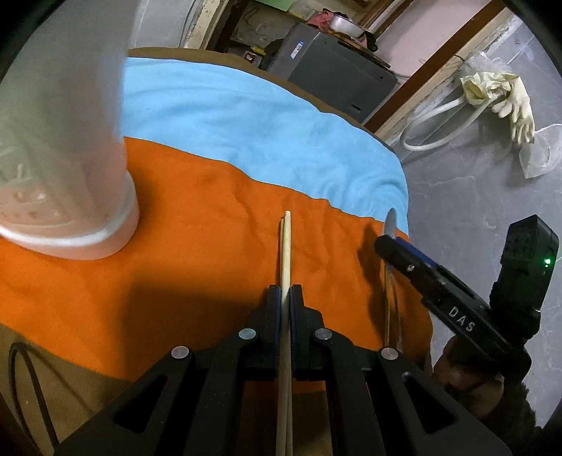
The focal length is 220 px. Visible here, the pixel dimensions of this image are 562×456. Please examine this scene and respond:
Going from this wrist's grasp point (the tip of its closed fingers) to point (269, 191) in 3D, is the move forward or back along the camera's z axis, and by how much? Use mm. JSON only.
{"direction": "forward", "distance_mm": 36}

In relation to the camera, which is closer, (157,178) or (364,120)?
(157,178)

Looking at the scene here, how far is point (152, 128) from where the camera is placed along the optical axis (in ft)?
0.421

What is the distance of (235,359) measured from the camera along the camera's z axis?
63 millimetres

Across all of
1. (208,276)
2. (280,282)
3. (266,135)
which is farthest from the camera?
(266,135)

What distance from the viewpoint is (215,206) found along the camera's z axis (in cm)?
13.6

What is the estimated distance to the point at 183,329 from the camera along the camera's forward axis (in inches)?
3.73

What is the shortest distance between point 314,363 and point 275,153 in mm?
171

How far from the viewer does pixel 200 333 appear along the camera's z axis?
9.8 cm

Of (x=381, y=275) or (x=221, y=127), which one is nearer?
(x=221, y=127)

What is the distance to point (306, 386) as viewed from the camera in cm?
10.7

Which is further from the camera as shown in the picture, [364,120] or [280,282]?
[364,120]

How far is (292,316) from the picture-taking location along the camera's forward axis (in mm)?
95

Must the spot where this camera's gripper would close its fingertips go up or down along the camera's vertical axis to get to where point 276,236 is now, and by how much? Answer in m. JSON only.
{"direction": "up", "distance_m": 0.035}

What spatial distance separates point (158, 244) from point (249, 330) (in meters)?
0.071

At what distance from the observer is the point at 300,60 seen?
677mm

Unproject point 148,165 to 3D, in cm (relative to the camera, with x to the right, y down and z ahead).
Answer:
(-9.1, -4.9, 12.0)

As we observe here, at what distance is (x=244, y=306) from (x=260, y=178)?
10.0 cm

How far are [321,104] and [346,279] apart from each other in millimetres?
264

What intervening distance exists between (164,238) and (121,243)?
27 millimetres

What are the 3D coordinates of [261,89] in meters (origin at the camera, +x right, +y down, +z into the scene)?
(-0.023, -0.165, 0.200)

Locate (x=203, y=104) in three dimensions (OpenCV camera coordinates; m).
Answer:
(-0.071, -0.120, 0.159)

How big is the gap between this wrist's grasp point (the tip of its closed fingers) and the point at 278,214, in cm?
6.0

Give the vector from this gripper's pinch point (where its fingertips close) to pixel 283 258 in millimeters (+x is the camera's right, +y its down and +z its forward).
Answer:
(1, -21, 7)

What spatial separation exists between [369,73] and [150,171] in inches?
42.01

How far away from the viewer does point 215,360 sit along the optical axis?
0.062 metres

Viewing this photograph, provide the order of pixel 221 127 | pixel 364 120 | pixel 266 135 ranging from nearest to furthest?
pixel 221 127 → pixel 266 135 → pixel 364 120
